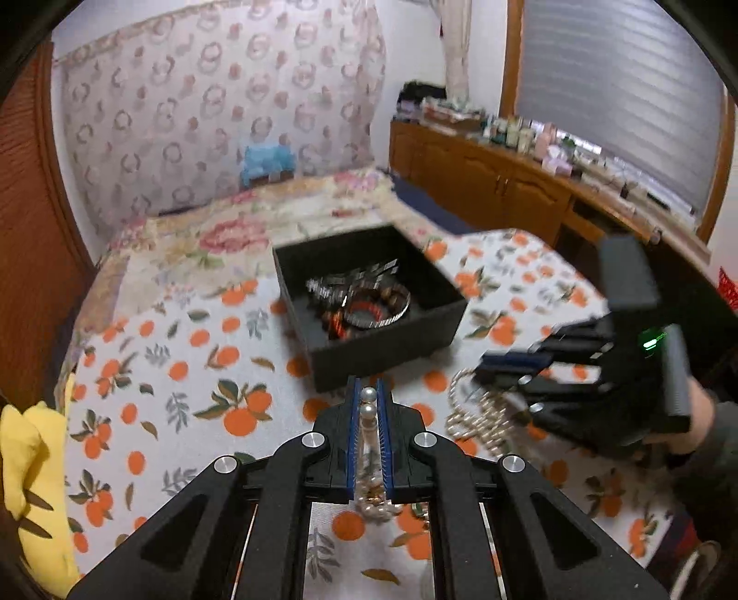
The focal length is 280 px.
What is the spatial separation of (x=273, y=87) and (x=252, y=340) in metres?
1.969

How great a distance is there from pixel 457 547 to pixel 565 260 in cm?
158.6

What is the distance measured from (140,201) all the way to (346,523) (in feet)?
7.150

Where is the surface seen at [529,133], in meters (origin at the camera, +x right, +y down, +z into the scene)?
(0.946, -1.064, 1.217)

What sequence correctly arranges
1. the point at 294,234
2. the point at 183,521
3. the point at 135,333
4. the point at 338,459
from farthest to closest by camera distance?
the point at 294,234 > the point at 135,333 > the point at 338,459 > the point at 183,521

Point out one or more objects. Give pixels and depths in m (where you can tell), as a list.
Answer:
- black open box (383, 342): 0.198 m
- pearl bracelet (368, 406)
- yellow cloth (28, 462)

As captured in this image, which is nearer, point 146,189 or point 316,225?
point 316,225

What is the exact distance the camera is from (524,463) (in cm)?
6.3

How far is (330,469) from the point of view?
72mm

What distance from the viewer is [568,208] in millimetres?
988

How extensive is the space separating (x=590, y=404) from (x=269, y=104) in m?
2.123

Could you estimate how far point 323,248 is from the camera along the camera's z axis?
0.269m

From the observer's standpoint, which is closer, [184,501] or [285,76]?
[184,501]

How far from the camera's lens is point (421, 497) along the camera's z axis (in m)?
0.067

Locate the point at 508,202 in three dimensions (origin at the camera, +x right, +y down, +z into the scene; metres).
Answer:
(0.739, -0.591, 1.288)

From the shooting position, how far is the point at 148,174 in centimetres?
129.0

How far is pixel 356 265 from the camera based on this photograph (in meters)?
0.296

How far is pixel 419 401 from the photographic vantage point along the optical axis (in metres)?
0.212
